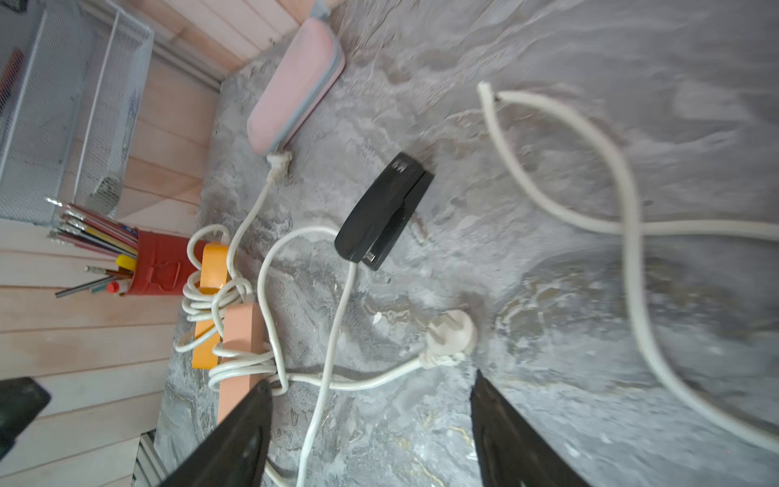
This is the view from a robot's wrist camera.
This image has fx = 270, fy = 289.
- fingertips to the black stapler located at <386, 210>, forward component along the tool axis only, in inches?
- The black stapler located at <386, 210> is 5.9 in ahead.
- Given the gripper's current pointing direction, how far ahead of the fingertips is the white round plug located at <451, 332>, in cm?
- Roughly 9.0 cm ahead of the tips.
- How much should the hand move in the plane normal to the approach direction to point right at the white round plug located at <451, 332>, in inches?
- The in-plane displacement from the gripper axis to the white round plug located at <451, 332> amounts to 2.2 in to the right and 2.3 in down.
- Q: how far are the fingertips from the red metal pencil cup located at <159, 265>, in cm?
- My estimate: 42.7 cm.
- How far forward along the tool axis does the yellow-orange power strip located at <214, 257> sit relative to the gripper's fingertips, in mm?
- 238 mm from the fingertips.
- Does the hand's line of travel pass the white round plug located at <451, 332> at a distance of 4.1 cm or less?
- no
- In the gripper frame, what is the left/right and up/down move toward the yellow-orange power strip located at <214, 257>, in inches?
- The alignment correction needed for the yellow-orange power strip located at <214, 257> in the gripper's own frame is 8.1 in to the left and 3.4 in down.
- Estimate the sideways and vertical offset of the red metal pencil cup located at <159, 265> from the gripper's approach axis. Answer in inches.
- To center the red metal pencil cup located at <159, 265> on the tool axis, the gripper moves 12.2 in to the left and 4.6 in down.
